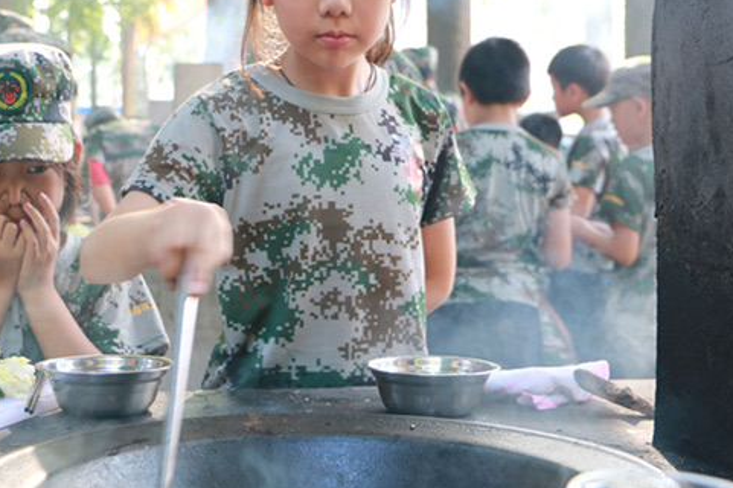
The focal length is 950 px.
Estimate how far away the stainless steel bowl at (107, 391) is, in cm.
191.0
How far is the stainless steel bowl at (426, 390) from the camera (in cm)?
191.2
